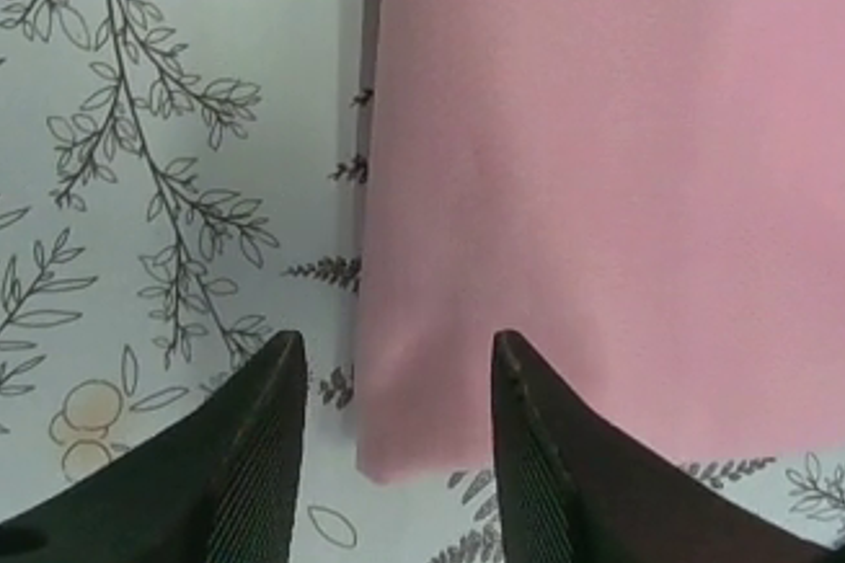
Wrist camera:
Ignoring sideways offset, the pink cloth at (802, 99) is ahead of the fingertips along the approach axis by 5cm.
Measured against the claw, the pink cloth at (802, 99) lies right.
